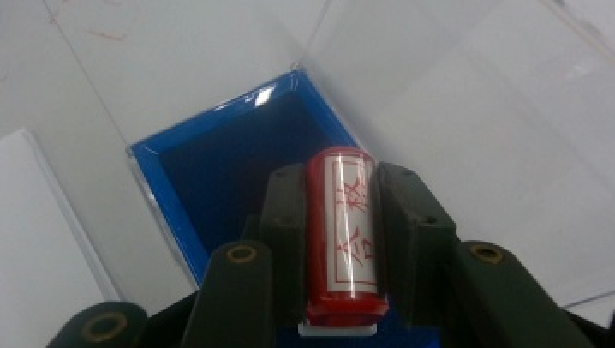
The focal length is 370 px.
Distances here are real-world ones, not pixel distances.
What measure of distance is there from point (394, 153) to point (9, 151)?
0.17 m

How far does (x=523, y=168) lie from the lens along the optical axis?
17.8cm

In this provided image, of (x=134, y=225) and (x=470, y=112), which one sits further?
(x=470, y=112)

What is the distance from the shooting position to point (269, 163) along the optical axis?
15.6cm

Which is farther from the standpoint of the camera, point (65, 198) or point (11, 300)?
point (65, 198)

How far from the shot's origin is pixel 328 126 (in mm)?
163

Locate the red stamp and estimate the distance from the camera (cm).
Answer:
[343,230], 8.5 cm

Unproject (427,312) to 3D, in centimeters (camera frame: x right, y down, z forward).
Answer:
(2.4, 2.8, 7.6)

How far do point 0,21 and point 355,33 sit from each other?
0.19 meters

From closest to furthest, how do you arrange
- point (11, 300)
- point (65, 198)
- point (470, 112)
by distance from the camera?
1. point (11, 300)
2. point (65, 198)
3. point (470, 112)

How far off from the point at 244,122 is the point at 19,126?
0.11 meters

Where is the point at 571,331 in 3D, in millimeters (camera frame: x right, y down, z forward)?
(37, 22, 51)

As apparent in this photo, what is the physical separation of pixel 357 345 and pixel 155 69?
0.16 m

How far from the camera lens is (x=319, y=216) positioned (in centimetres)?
8.8

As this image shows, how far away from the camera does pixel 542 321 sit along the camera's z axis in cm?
5.3

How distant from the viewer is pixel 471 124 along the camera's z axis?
0.19 metres

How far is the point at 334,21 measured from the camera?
8.24 inches

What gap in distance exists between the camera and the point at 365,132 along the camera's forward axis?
182mm
